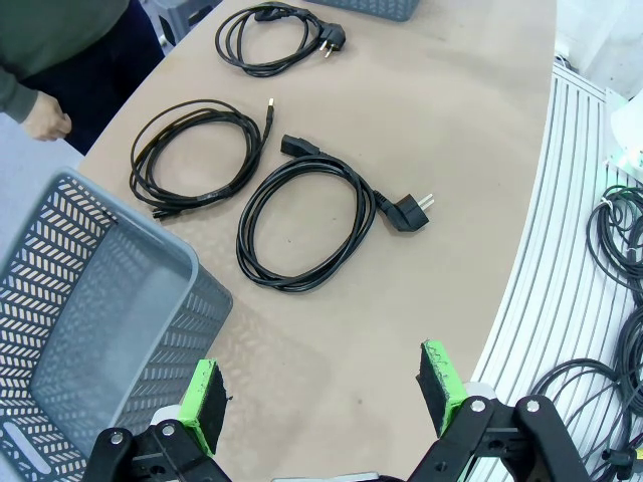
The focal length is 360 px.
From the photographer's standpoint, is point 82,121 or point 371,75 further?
point 82,121

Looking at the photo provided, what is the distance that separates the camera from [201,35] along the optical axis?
0.515m

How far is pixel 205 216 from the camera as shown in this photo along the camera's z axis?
41.4cm

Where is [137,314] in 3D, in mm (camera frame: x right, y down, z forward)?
(-214, 81, 380)

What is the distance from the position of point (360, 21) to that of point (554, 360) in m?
0.618

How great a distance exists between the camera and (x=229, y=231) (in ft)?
1.334

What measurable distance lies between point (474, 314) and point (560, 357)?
0.261 metres

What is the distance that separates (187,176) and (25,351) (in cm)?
31.8

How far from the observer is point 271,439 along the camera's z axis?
0.334 meters

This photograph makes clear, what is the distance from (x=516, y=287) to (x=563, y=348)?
0.132 metres

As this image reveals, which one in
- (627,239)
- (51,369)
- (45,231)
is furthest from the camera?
(627,239)

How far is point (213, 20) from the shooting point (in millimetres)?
525

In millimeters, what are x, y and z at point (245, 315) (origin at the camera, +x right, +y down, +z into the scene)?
(-80, 75, 376)

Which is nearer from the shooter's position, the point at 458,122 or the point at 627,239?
the point at 458,122

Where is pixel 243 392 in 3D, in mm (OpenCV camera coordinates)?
(-80, 152, 351)

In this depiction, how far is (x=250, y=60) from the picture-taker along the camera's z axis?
1.594 feet

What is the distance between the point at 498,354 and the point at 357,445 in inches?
10.92

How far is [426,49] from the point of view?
1.559 feet

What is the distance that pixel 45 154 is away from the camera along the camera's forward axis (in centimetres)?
152.0

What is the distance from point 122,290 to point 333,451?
30.1cm

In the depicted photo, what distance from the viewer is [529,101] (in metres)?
0.439

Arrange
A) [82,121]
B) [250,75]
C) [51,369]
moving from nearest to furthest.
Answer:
[51,369]
[250,75]
[82,121]
